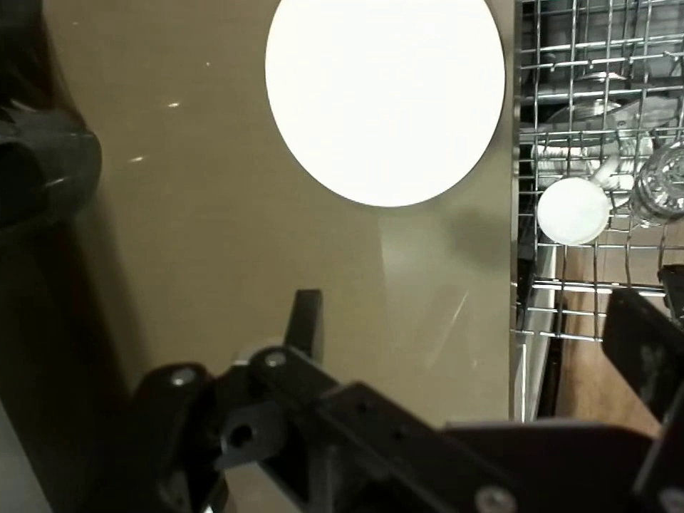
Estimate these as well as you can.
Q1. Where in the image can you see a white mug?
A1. x=572, y=211

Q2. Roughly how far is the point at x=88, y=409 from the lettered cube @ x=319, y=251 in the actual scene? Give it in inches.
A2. no lettered cube in view

